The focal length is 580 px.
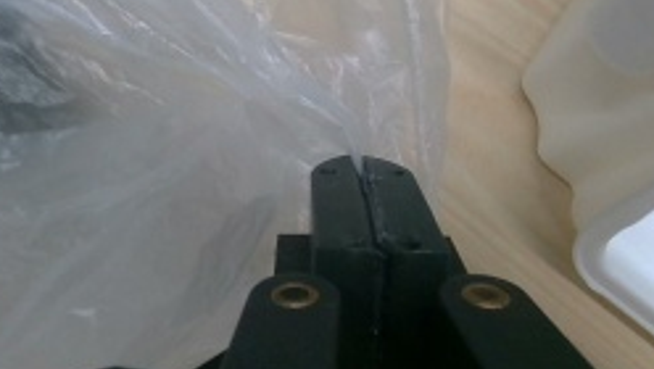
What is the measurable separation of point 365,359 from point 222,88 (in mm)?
82

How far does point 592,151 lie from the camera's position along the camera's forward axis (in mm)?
144

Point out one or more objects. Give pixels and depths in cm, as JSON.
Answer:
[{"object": "plastic bag", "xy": [17, 117], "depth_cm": 13.3}]

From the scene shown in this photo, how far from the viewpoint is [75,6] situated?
0.455ft

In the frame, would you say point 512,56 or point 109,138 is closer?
point 109,138

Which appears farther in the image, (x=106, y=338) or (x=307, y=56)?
(x=307, y=56)

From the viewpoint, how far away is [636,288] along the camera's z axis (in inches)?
5.49

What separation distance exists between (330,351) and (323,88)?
0.308 feet

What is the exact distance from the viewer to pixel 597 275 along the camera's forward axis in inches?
5.31

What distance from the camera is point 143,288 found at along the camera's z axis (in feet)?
0.398

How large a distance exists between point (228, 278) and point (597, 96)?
0.093m

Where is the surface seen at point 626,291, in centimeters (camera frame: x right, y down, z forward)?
(7.0, 2.5, 13.8)

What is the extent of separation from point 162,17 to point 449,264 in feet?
0.334

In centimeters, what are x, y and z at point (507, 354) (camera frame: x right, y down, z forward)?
(1.9, 1.8, 6.2)

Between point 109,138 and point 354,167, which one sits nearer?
point 354,167

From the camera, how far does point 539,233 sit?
0.527 ft

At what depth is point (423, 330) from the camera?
80mm

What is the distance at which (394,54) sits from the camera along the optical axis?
0.161 metres
